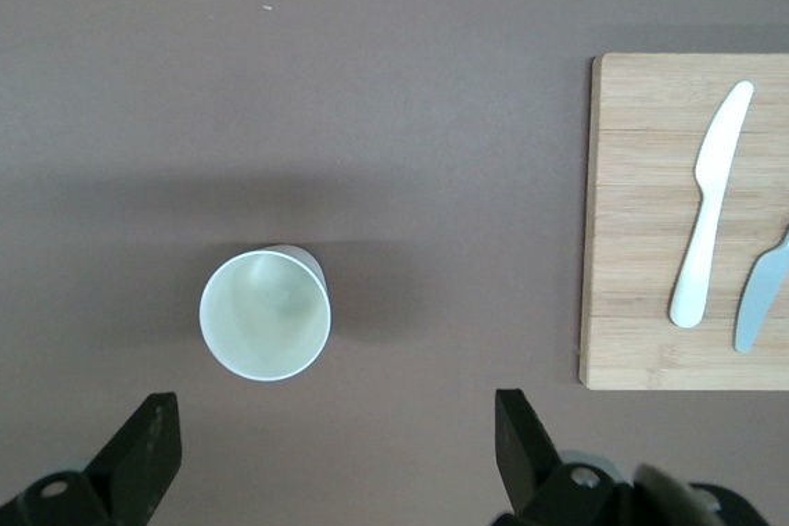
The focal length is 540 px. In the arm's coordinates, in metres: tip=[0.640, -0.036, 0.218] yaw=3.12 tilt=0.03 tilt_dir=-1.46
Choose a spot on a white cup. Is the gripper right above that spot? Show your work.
White cup: pixel (265, 311)
Spot straight below the gripper: (355, 260)
Offset right in the picture ≈ -0.064 m
Offset up in the picture ≈ -0.034 m
Picture right, in the arm's axes = (cos(yaw), sin(yaw)) = (cos(3.12), sin(3.12)) = (-1.000, 0.022)
Picture up, in the arm's axes = (-sin(yaw), cos(yaw)) = (-0.022, -1.000)
Move = offset right × picture right + offset up × picture up = -0.064 × (-1.000, 0.022) + (-0.034) × (-0.022, -1.000) = (0.065, 0.033) m
Goal = tip + move = (0.640, -0.036) + (0.065, 0.033) = (0.705, -0.003) m
Distance to move = √(0.065² + 0.033²) = 0.073 m
Lined up (within 0.02 m)? 0.073 ≥ 0.02, so no
